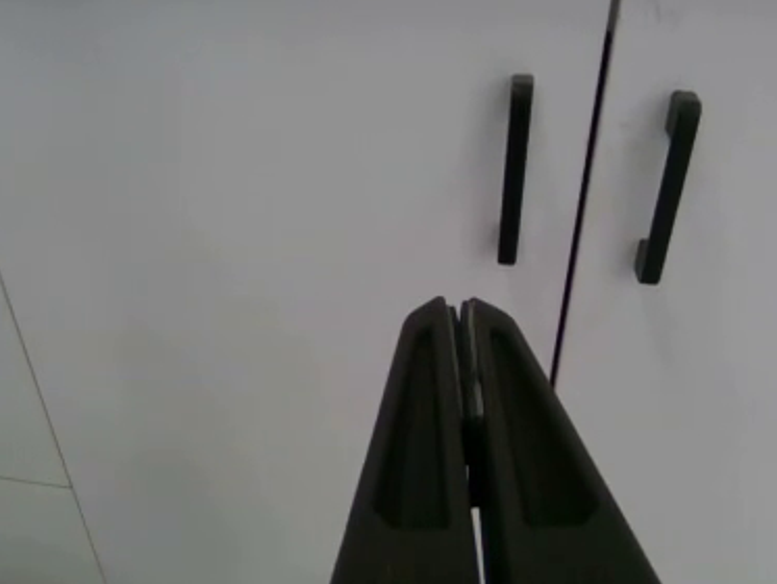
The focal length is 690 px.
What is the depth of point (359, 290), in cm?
46.5
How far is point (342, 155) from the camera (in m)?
0.41
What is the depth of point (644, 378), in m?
0.48
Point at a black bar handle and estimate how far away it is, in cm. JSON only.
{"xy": [686, 105], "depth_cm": 36.2}
